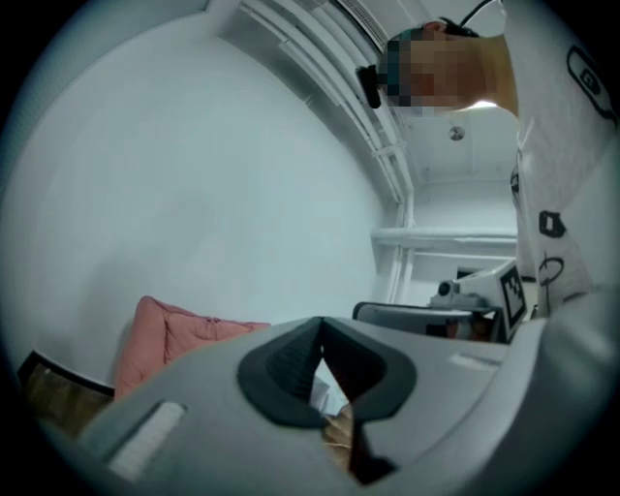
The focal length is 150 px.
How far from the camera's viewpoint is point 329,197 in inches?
54.67

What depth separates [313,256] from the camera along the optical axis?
4.209ft

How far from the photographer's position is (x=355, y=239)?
5.679 feet

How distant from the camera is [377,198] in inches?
83.83

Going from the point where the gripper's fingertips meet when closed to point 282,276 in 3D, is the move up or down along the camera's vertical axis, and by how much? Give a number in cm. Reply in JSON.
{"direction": "down", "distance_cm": 16.9}

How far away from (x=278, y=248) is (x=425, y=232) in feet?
5.470

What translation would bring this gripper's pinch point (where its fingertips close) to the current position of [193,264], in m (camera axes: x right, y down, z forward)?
(-0.681, 0.044, 0.556)

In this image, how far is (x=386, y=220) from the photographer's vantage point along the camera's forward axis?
2.311 metres

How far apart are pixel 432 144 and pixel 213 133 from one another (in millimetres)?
2538

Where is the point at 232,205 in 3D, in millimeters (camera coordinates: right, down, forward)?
(-502, -257, 807)

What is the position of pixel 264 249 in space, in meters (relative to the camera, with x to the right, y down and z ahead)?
(-0.344, 0.014, 0.973)

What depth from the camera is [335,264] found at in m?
1.506

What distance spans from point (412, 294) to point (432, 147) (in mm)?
2163

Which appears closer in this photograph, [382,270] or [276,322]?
[276,322]

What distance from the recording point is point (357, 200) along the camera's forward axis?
1.741 m

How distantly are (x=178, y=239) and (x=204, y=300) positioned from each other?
0.377 m

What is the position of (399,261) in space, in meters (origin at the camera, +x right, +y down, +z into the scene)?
(1.235, 0.198, 1.938)

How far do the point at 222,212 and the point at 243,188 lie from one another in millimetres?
210

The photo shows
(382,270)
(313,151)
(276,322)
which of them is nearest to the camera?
(276,322)

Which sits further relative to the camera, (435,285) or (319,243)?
(435,285)

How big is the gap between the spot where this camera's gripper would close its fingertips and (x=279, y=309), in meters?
1.091

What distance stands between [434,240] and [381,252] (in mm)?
898

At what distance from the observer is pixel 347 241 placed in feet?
5.324

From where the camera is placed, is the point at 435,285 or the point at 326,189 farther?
the point at 435,285

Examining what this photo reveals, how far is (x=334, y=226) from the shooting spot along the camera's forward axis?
1.457 m

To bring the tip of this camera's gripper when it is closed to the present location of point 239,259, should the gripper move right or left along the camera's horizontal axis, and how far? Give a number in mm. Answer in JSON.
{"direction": "left", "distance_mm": 482}

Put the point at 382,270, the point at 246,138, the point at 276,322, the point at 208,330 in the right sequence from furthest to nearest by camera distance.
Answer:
1. the point at 382,270
2. the point at 276,322
3. the point at 246,138
4. the point at 208,330
